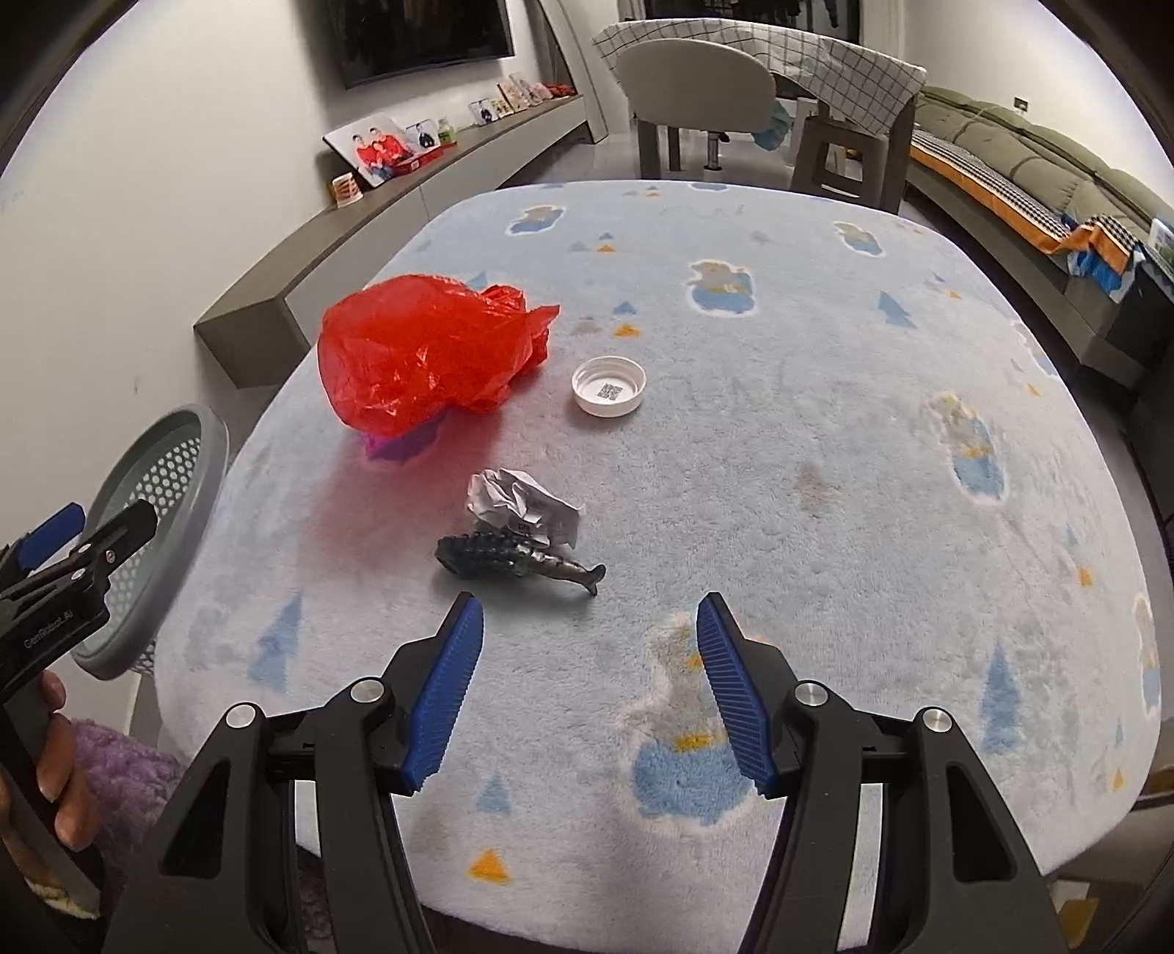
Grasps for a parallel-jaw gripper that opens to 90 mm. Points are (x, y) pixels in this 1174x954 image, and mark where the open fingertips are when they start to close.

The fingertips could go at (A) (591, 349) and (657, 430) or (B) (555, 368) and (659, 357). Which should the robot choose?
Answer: A

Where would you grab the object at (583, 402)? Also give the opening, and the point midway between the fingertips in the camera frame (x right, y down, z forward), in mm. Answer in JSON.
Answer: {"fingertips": [[555, 396], [665, 385]], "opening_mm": 62, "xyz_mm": [11, -61, 244]}

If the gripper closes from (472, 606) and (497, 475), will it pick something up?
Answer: Yes

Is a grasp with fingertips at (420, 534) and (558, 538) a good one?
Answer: No

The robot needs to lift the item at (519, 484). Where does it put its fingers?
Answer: [[507, 619], [531, 469]]

